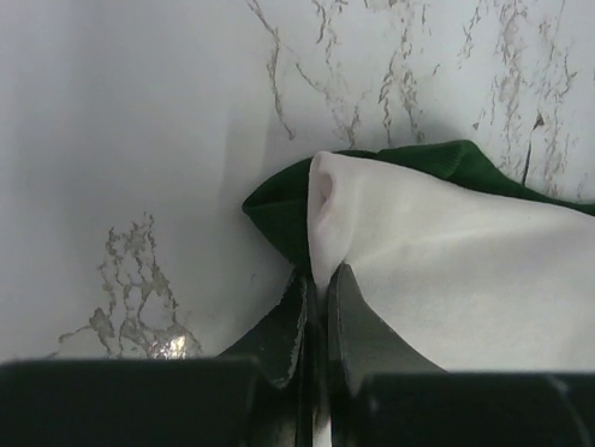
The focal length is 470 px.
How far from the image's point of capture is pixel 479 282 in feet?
0.597

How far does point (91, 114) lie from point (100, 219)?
2.6 centimetres

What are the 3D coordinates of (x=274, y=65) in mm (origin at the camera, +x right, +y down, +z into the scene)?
(-6, -43, 129)

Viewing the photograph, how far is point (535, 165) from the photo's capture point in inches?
7.60

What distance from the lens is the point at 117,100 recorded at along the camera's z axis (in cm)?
11.4

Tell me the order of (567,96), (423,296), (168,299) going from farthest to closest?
1. (567,96)
2. (423,296)
3. (168,299)

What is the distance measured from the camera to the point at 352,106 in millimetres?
144

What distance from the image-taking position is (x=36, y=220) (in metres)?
0.114

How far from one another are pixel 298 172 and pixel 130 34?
0.057m

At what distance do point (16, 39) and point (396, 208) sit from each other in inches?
4.19

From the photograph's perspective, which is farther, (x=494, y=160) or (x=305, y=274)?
(x=494, y=160)

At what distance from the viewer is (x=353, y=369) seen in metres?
0.071

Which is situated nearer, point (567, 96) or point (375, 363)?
point (375, 363)

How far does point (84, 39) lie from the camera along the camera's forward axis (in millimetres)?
108

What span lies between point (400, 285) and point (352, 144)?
52 mm

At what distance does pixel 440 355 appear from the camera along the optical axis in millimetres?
181

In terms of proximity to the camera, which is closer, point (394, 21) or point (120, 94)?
point (120, 94)

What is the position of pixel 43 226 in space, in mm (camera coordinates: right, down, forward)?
(-60, 1, 115)

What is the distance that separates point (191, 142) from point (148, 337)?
5.6cm

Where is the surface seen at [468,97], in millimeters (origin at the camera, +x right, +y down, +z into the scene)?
(61, -45, 165)

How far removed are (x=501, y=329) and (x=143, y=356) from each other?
14.5cm

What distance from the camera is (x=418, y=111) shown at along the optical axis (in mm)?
156

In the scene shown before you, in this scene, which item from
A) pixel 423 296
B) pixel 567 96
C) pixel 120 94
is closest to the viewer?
pixel 120 94
